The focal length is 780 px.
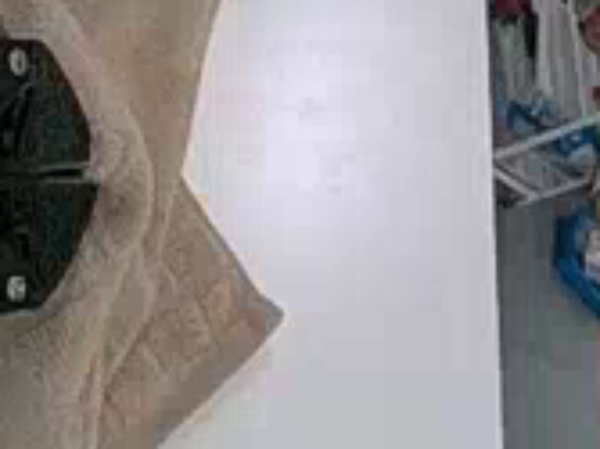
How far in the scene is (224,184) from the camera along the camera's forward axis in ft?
1.221

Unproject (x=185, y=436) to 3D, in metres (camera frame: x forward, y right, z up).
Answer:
(0.324, -0.046, -0.085)

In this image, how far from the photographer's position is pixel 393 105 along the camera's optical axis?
477mm

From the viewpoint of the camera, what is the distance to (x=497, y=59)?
2126mm

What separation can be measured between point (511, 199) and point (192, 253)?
185.0cm

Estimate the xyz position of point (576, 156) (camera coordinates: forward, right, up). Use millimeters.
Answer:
(1779, 648, 160)

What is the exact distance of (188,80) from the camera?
36.2cm

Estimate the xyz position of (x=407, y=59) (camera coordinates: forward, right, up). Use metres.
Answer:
(0.501, 0.071, 0.108)

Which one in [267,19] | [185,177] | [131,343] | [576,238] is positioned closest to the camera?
[131,343]

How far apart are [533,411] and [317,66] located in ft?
5.424

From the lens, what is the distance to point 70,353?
0.258 meters

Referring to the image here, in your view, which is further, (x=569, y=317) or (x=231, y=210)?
(x=569, y=317)

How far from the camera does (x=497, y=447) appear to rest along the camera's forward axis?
1.487 ft

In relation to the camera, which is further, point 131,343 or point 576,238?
point 576,238

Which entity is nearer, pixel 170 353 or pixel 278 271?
pixel 170 353

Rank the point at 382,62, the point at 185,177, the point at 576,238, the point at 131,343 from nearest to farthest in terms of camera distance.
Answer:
the point at 131,343 < the point at 185,177 < the point at 382,62 < the point at 576,238

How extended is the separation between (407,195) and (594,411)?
73.57 inches

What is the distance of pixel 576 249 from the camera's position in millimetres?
2120

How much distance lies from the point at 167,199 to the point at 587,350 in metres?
2.049

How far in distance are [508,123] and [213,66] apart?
64.89 inches

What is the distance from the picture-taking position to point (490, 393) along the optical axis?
0.463 m

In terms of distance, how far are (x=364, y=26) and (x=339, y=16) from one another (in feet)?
0.071

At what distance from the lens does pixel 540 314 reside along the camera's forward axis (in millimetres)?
2044
